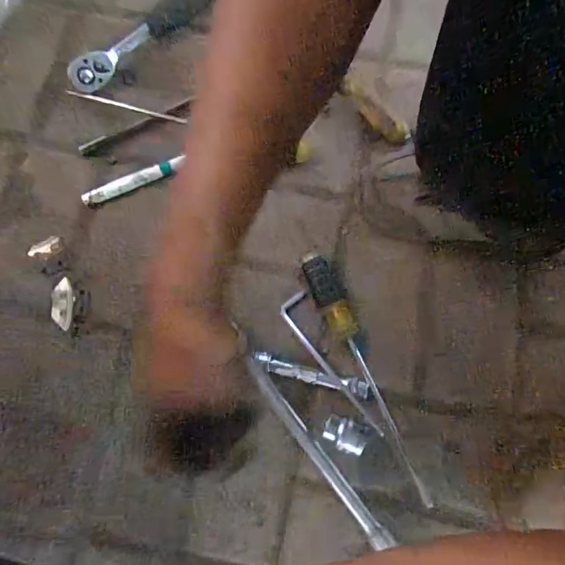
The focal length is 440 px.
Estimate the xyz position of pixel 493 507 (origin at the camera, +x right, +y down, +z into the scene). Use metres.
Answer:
(0.205, 0.220, 0.428)

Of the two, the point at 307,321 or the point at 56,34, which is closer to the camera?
the point at 307,321

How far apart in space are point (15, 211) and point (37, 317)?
14.2 cm

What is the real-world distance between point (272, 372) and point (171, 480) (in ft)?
0.525

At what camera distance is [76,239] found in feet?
1.769

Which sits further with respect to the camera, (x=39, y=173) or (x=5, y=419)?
(x=39, y=173)

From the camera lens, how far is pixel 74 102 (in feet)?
1.885

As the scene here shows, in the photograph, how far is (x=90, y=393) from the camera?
502 mm

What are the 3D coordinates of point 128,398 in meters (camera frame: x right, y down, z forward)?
(-0.175, 0.133, 0.500)

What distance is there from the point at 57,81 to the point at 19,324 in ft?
1.032

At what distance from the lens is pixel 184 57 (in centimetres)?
60.1

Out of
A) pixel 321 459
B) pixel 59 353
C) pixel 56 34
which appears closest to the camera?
pixel 321 459

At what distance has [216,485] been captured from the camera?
47.3 cm

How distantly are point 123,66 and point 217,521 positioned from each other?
0.574 m

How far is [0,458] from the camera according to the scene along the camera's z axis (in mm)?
475

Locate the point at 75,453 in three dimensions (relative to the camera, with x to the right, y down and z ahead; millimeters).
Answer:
(-227, 188, 482)

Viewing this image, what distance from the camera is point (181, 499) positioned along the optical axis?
0.473 metres

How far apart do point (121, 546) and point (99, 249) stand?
12.96 inches

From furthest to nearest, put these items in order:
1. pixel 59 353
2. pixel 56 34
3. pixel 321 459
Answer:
1. pixel 56 34
2. pixel 59 353
3. pixel 321 459

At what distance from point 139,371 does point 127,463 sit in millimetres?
100

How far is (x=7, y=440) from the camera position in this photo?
0.481 metres

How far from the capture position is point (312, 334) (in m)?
0.495
